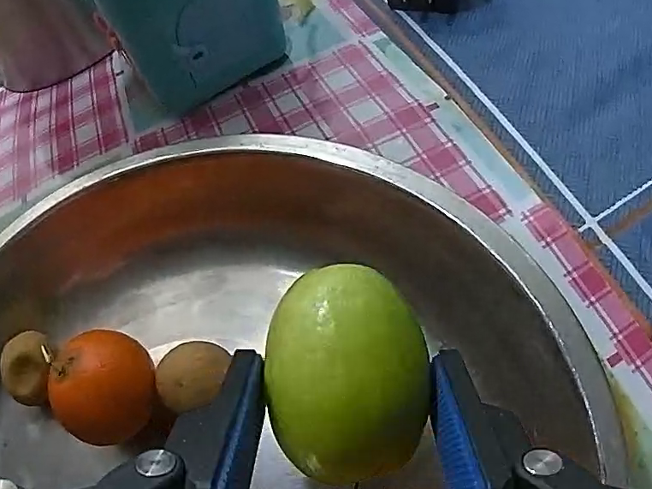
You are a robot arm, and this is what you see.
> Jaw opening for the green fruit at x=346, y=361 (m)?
About 0.035 m across.
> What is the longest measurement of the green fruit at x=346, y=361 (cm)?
My estimate is 4.9 cm.
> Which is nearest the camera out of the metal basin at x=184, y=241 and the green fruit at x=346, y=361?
The green fruit sits closer.
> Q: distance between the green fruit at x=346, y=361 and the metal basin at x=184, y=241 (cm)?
9.9 cm
